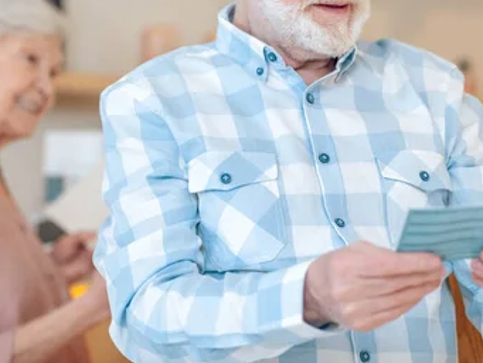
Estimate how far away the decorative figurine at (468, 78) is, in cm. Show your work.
Edges: (461, 57), (474, 95)
Real span ≈ 13.0 cm
Apparent span = √((474 - 461)² + (95 - 57)²) = 40 px
Focal length ≈ 1100 px
Depth = focal length × real span / apparent span = 1100 × 13.0 / 40 = 357.5 cm
